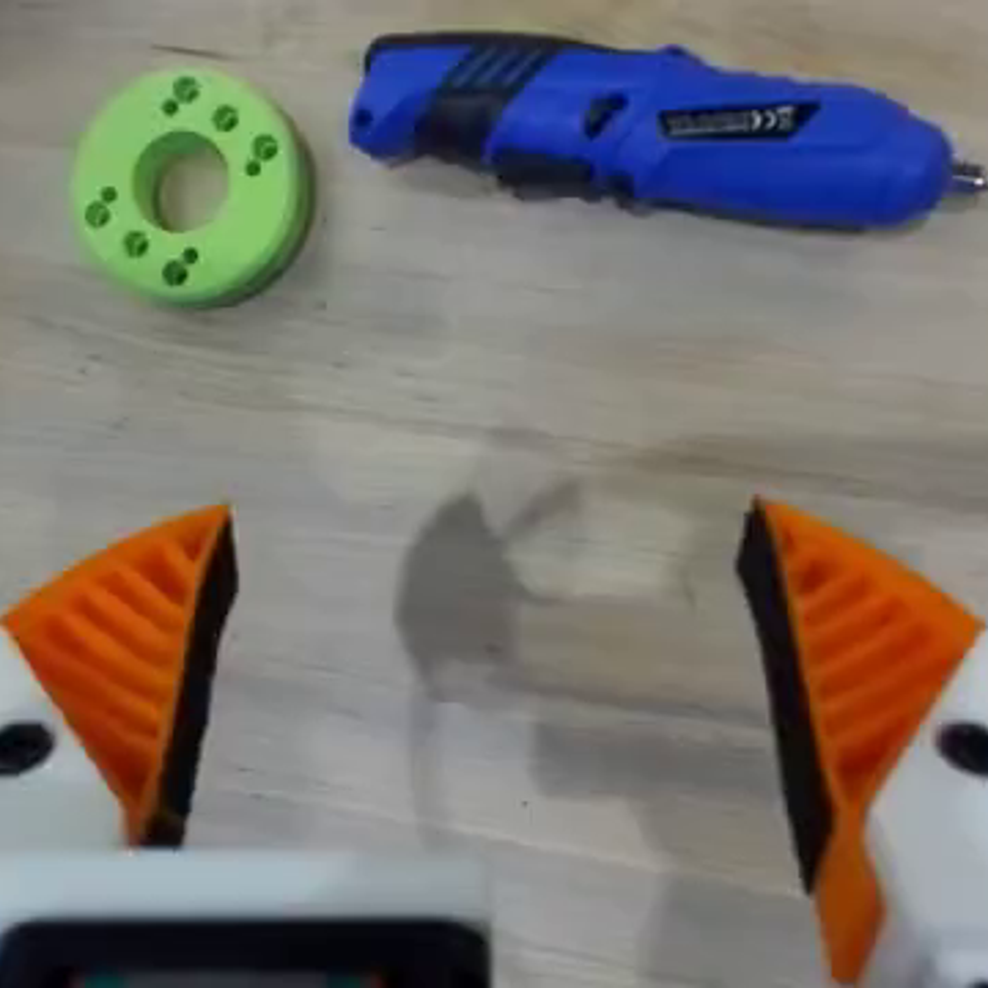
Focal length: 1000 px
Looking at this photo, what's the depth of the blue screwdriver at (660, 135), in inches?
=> Estimated at 13.0in.
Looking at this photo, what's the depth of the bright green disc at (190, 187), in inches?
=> Estimated at 15.4in.
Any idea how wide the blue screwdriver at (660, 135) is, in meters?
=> Roughly 0.051m.
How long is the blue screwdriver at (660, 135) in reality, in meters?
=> Probably 0.218m.
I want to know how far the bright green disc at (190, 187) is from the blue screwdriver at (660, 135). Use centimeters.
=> 18.2cm or so.
